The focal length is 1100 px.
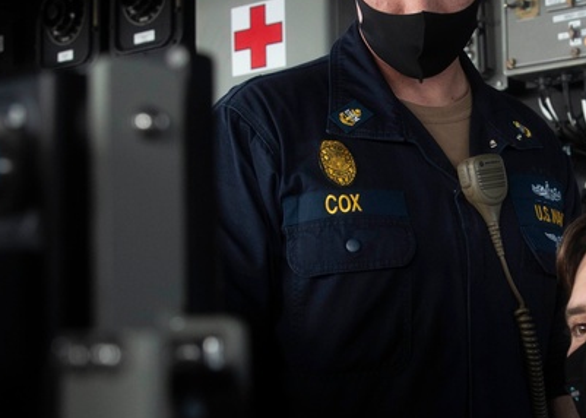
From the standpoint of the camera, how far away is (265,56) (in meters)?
3.64

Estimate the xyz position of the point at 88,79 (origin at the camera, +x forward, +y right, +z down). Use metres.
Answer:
(0.53, -0.10, -0.06)

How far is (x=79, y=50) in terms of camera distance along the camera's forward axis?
4.51 meters

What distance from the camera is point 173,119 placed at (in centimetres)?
53

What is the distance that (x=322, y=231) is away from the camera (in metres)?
1.68

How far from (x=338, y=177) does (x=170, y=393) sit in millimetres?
1237

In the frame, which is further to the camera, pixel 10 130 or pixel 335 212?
pixel 335 212

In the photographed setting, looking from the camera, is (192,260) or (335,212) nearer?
(192,260)

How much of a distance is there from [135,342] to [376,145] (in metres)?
1.30

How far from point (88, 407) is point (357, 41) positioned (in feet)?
4.64

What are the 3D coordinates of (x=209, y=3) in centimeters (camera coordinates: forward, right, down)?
(384, -28, -69)

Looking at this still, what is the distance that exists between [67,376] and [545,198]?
4.85 ft

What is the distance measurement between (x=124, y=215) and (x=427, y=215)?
4.15ft

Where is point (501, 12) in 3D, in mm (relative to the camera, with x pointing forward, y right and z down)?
(3268, 613, -573)

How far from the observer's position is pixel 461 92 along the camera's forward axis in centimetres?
191

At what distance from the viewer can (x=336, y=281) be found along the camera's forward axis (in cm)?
168

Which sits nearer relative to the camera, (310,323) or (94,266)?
(94,266)

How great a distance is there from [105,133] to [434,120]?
1.38 m

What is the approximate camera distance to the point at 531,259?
5.87ft

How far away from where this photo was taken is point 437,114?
73.3 inches

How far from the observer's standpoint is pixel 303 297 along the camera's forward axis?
1691 millimetres
